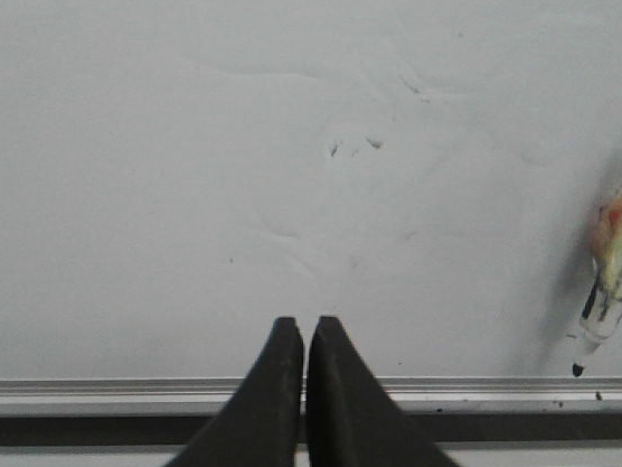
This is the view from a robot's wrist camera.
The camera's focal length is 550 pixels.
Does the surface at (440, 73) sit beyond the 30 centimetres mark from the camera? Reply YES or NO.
NO

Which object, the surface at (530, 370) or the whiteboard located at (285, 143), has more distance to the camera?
The farther one is the surface at (530, 370).

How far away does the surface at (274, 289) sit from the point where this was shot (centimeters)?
Maybe 25.7 centimetres.

